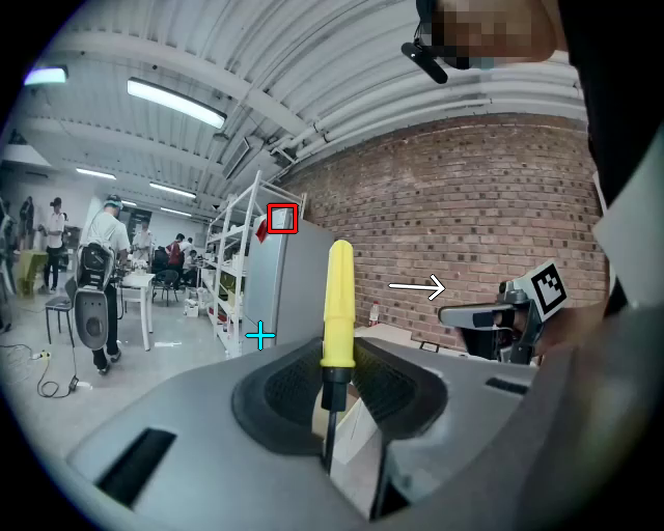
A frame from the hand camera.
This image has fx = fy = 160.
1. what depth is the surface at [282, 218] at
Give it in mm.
989
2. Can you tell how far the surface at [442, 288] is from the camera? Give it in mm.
889
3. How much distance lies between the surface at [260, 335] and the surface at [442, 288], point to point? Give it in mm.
1297
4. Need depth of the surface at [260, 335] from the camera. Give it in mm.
1025
